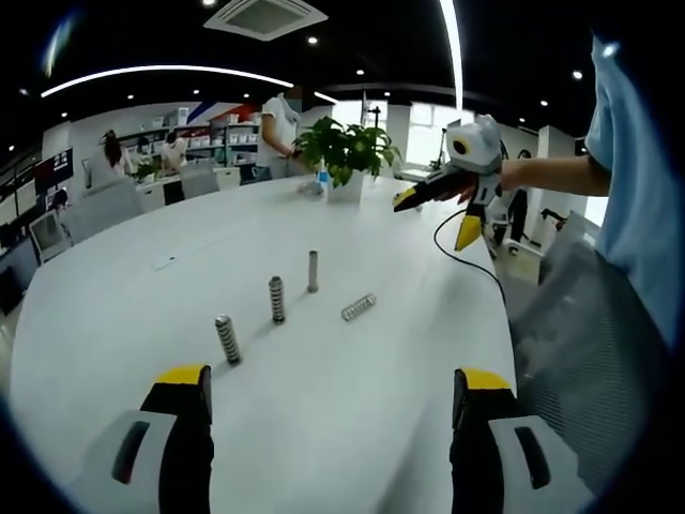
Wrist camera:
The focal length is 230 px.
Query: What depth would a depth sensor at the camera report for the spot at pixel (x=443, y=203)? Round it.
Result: Around 41 inches.
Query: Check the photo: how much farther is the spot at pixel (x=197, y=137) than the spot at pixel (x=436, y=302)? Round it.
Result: Something like 150 inches.
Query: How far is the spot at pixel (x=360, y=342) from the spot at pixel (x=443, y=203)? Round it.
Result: approx 41 inches
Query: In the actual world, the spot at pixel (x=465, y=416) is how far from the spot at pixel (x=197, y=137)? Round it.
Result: Straight line: 245 inches.
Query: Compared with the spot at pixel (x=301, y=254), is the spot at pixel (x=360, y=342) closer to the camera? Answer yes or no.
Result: yes
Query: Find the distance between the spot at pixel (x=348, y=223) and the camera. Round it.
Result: Its depth is about 24 inches.
